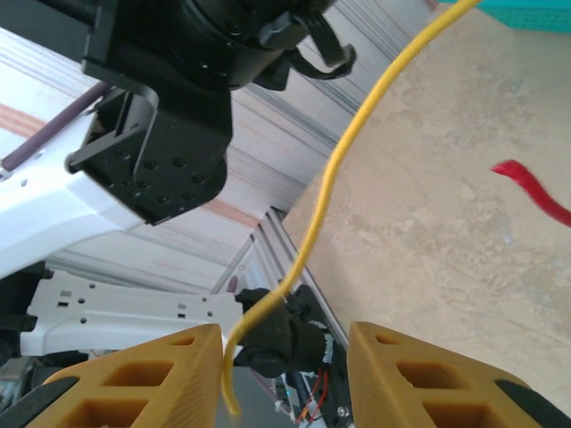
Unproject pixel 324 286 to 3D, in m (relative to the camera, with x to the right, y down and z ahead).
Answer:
(0.061, 0.111, 0.521)

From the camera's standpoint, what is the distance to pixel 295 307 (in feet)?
1.75

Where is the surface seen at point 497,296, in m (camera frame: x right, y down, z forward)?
(0.204, 0.081, 0.332)

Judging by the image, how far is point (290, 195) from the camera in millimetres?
727

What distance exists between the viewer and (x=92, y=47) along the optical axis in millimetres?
139

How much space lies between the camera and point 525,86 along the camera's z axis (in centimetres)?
38.4

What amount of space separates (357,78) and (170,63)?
0.55m

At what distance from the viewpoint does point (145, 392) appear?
0.06 metres

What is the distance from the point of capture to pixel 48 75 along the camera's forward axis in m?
0.49

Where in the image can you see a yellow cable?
(329, 178)

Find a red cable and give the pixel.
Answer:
(535, 192)

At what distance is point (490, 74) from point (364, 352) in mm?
466

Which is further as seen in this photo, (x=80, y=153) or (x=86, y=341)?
(x=86, y=341)

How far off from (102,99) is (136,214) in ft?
0.24

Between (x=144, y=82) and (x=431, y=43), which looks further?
(x=431, y=43)

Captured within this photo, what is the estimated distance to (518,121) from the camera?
0.38m

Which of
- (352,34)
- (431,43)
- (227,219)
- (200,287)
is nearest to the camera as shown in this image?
(431,43)

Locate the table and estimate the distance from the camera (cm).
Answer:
(428, 241), 41.2 cm

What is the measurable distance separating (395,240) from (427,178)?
0.09 metres

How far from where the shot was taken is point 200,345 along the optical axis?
7.7 cm
